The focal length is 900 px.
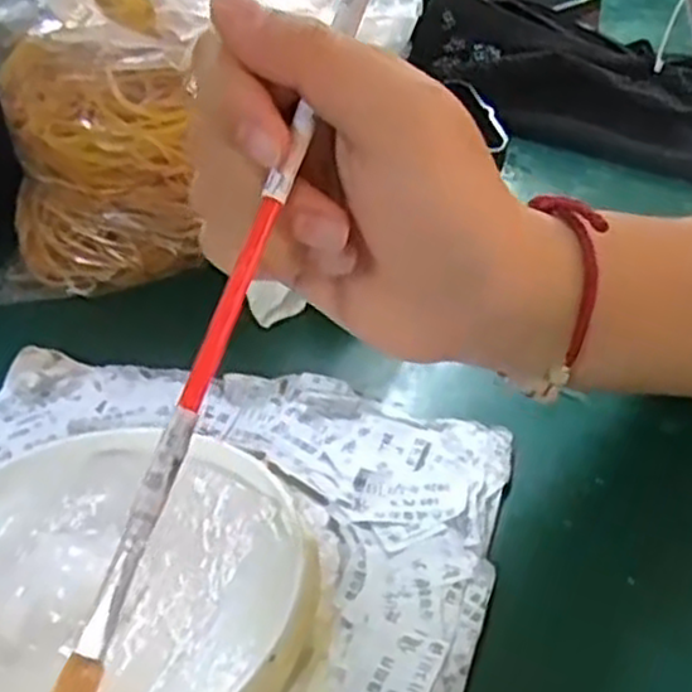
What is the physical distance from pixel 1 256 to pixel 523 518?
0.891 feet

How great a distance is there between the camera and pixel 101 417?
341mm

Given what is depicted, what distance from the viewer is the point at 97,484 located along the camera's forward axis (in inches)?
11.74

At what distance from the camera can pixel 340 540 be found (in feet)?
0.945

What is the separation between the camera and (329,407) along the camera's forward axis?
1.102ft

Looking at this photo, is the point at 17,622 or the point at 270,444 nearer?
the point at 17,622

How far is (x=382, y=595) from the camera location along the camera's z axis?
0.271 meters

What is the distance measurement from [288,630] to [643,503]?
0.408 feet

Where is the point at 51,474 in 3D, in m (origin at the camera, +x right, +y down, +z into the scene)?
(-0.094, 0.041, 0.300)

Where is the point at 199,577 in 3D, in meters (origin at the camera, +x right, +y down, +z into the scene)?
(-0.041, 0.066, 0.267)

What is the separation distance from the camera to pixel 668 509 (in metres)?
0.294

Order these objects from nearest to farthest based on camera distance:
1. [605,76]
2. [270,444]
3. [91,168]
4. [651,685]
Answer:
[651,685]
[270,444]
[91,168]
[605,76]

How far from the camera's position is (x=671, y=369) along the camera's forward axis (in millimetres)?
294

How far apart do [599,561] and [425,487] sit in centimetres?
6.0

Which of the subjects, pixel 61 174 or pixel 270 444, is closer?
pixel 270 444

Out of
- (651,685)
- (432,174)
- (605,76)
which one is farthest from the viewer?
(605,76)

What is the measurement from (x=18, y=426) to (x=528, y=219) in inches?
8.09

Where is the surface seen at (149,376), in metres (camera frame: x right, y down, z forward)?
(-0.077, 0.011, 0.360)

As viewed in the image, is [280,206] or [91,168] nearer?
[280,206]

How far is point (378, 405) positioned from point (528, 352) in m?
0.087

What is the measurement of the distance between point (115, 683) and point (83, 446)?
0.295ft

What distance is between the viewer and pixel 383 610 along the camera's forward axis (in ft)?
0.875

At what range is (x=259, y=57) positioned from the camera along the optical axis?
0.704ft
